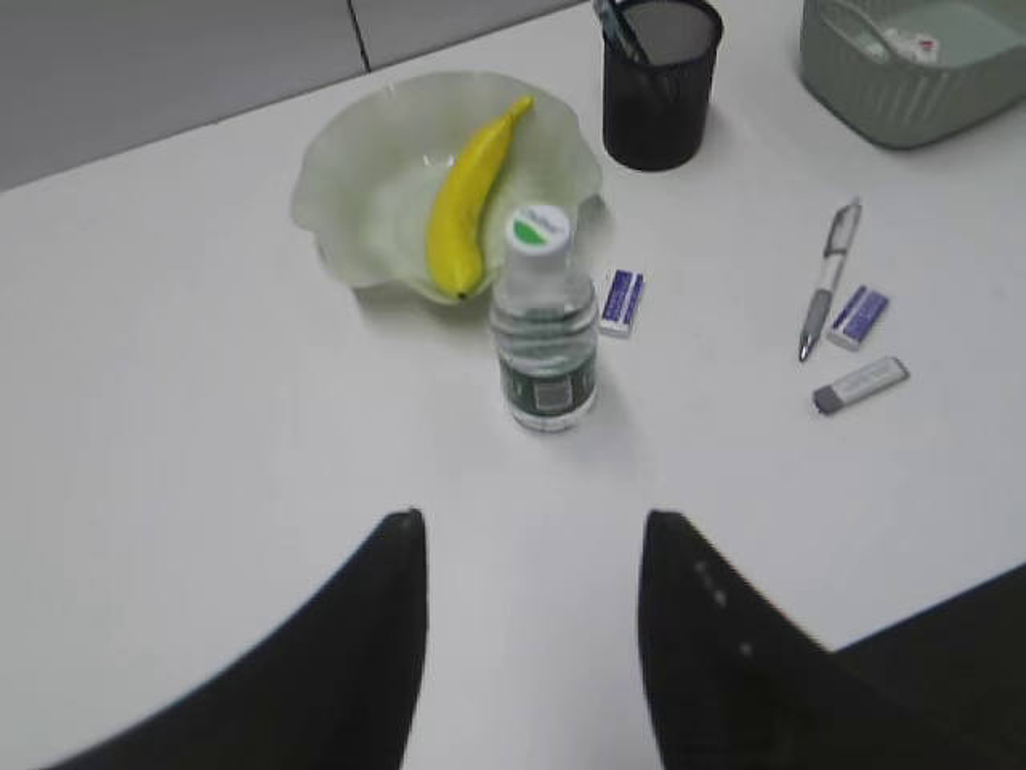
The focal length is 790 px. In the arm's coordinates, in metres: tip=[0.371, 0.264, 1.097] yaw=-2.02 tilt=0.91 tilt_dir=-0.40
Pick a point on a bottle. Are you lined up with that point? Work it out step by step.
Bottle: pixel (544, 321)
Going straight down, the gripper lands at: (561, 748)
Gap right in the picture ≈ -0.003 m
Gap up in the picture ≈ 0.178 m
Picture right, in the arm's axes = (cos(yaw), sin(yaw)) = (cos(-2.02), sin(-2.02)) = (-0.434, -0.901)
Picture up, in the arm's axes = (-sin(yaw), cos(yaw)) = (0.901, -0.434)
Move = gap right * picture right + gap up * picture up = -0.003 * (-0.434, -0.901) + 0.178 * (0.901, -0.434) = (0.162, -0.075) m
Target = tip + move = (0.371, 0.264) + (0.162, -0.075) = (0.533, 0.189) m
Distance to move = sqrt(0.162^2 + (-0.075)^2) = 0.179 m
Lined up (within 0.02 m)? 0.179 >= 0.02, so no
